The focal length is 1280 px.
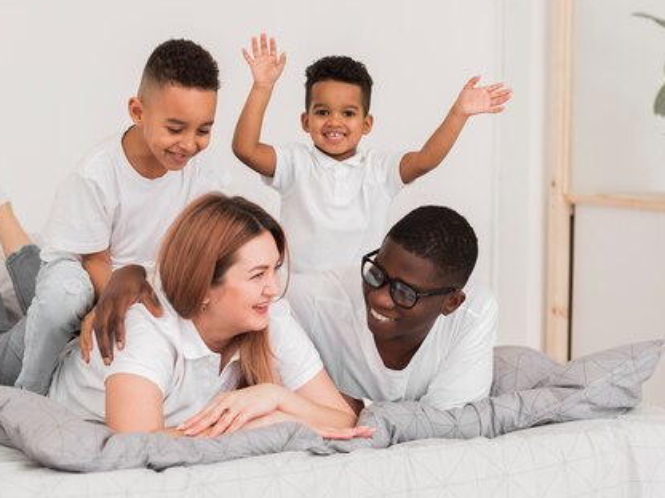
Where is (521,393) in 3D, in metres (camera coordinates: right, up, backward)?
(0.32, -0.25, -2.20)

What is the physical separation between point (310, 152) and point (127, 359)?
4.01 ft

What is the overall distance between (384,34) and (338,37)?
0.18 m

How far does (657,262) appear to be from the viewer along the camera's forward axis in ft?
12.3

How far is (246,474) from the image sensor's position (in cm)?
177

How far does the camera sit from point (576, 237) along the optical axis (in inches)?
162

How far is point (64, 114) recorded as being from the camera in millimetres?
3667

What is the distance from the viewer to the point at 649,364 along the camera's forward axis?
227cm

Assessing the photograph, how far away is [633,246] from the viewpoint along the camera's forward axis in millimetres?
3846

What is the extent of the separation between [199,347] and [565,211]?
7.20ft

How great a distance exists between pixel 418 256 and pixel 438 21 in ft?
7.24

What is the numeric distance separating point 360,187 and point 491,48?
1439 millimetres

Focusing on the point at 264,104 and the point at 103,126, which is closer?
the point at 264,104

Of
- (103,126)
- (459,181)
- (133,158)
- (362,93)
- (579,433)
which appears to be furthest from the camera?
(459,181)

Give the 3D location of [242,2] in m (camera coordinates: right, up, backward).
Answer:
(-0.28, 0.75, -3.91)

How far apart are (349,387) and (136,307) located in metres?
0.51

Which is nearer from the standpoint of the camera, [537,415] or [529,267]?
[537,415]

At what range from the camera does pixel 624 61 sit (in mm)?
3881

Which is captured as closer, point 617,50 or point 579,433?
point 579,433

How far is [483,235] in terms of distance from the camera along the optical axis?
440 centimetres

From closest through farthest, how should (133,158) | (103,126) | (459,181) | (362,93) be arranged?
1. (133,158)
2. (362,93)
3. (103,126)
4. (459,181)

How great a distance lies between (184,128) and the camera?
2.50m

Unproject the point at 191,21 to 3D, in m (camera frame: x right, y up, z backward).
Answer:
(-0.42, 0.68, -3.83)
